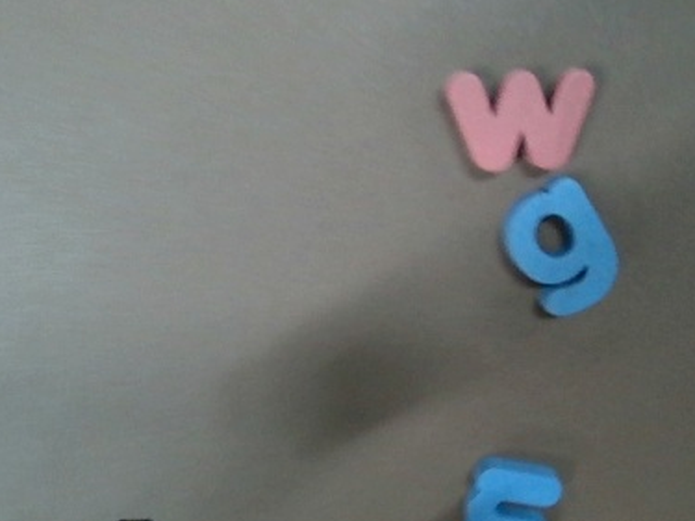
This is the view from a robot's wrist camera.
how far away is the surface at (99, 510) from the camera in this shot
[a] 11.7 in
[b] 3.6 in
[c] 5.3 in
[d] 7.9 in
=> [d] 7.9 in
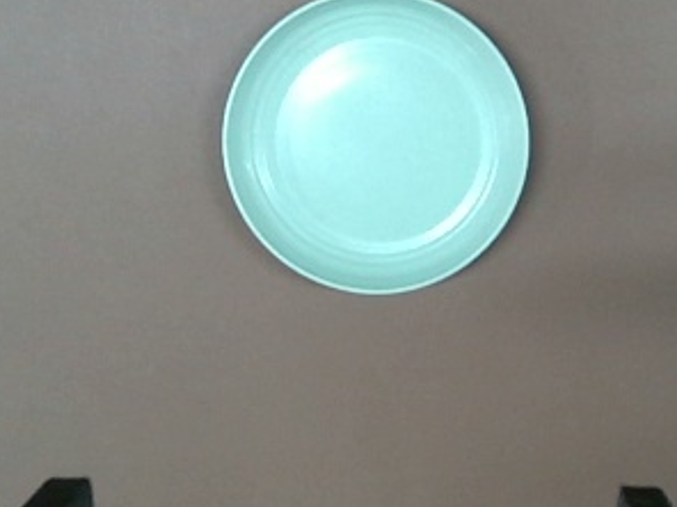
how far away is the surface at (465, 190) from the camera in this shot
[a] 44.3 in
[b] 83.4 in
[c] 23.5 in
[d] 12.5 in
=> [c] 23.5 in
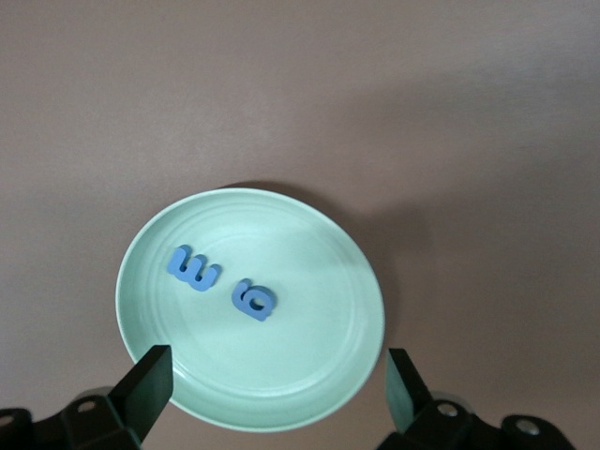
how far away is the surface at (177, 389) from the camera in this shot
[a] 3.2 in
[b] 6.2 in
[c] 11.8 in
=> [c] 11.8 in
